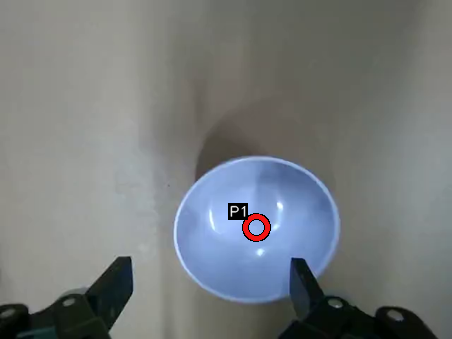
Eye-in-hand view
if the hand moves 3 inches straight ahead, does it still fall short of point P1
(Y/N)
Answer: Y
